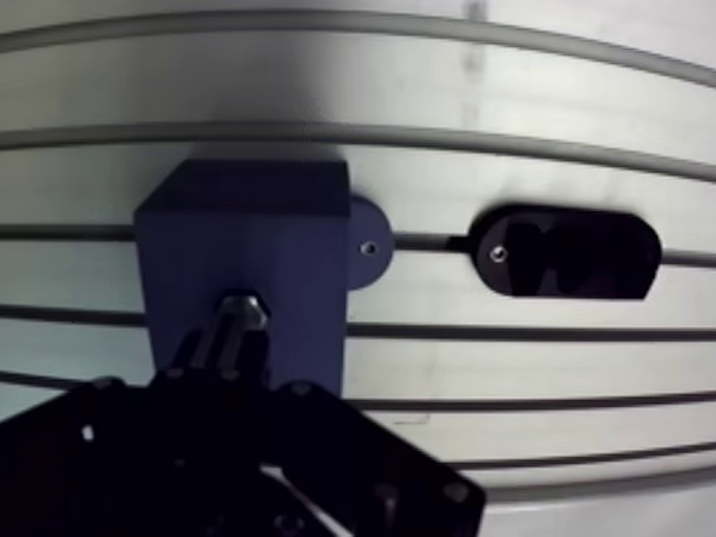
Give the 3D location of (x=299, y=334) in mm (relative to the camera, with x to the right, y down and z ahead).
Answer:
(-21, 24, 197)

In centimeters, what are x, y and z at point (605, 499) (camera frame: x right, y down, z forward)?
(17.8, 16.2, 33.7)

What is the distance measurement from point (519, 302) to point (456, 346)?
0.134 feet

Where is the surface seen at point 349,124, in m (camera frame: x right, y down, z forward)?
(-0.003, -0.064, 0.239)

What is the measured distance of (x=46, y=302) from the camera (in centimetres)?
26.6

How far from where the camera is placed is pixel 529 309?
277mm

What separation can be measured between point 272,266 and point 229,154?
0.251ft

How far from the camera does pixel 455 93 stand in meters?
0.228

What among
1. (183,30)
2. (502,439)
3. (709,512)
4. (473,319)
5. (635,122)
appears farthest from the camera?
(709,512)

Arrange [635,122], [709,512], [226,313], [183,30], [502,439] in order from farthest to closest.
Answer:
[709,512]
[502,439]
[635,122]
[183,30]
[226,313]

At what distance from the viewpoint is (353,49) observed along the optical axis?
21.8 cm

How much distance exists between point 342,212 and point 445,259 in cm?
9.3

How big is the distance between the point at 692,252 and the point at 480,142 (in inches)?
5.54

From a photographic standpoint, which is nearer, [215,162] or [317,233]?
[317,233]

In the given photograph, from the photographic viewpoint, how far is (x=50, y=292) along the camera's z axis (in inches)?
10.41

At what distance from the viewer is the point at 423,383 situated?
0.295 m

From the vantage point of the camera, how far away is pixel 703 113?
0.230 meters

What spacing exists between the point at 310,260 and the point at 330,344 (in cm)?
3.4

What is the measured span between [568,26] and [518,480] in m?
0.278

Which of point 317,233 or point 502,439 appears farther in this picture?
point 502,439

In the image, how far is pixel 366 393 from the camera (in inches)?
11.69

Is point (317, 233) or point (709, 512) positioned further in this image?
point (709, 512)

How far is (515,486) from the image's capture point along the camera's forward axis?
13.37 inches
